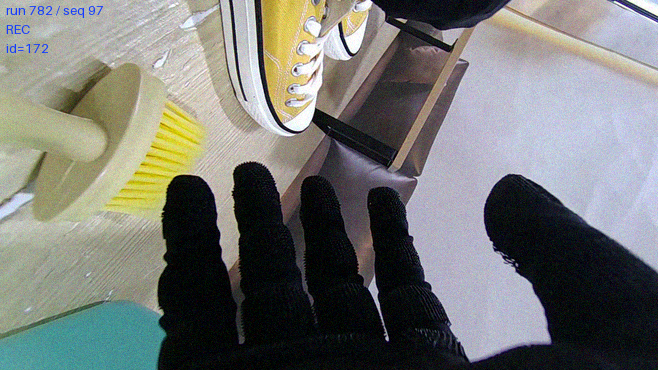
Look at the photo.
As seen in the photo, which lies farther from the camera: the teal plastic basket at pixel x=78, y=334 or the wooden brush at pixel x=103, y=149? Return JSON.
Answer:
{"value": "teal plastic basket"}
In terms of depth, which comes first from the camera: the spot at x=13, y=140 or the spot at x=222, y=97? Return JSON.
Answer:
{"value": "spot at x=13, y=140"}
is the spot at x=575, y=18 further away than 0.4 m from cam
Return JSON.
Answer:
{"value": true}
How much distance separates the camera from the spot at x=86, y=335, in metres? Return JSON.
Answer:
{"value_m": 0.179}
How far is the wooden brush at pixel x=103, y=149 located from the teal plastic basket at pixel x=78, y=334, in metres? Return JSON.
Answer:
{"value_m": 0.136}
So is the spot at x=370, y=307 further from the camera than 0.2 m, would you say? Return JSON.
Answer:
{"value": false}
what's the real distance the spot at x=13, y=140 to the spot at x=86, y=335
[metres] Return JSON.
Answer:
{"value_m": 0.148}
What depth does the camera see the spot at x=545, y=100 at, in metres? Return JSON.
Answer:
{"value_m": 0.705}
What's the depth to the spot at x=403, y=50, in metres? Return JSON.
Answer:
{"value_m": 0.735}
